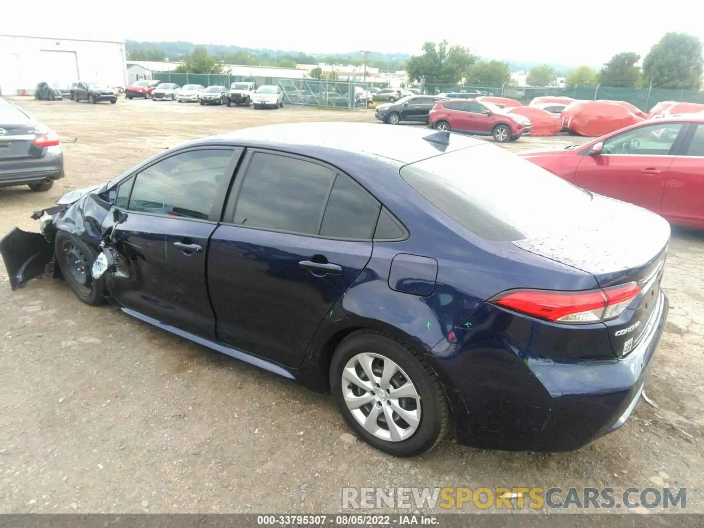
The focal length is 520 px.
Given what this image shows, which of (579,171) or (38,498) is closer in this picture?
(38,498)

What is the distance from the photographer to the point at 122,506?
94.0 inches

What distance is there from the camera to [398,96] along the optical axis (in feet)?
132

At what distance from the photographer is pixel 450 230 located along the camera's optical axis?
240cm

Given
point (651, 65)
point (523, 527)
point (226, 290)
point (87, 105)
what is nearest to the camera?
point (523, 527)

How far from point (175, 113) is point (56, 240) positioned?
27.7 m

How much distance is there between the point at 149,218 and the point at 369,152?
5.44 ft

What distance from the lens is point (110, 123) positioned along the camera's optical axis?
2222 cm

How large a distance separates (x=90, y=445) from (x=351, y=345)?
4.97 feet

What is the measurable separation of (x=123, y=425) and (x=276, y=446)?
90 centimetres

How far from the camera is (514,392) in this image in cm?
224

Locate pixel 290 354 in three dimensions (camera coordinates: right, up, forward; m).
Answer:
(-0.35, -0.52, 2.94)

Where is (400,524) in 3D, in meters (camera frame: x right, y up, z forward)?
(0.22, -1.18, 2.32)

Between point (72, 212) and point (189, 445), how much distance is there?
8.36ft

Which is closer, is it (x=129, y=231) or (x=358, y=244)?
(x=358, y=244)

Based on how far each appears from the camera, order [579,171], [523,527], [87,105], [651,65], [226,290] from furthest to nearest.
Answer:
[651,65], [87,105], [579,171], [226,290], [523,527]

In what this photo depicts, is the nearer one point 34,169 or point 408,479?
point 408,479

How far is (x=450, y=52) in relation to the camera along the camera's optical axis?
67.2 metres

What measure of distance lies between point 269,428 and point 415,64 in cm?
6889

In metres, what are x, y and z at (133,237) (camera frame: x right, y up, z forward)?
(-1.53, 0.19, 3.60)

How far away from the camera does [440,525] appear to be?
2.31 m

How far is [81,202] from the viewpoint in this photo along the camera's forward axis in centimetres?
427

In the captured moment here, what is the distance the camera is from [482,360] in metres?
2.26
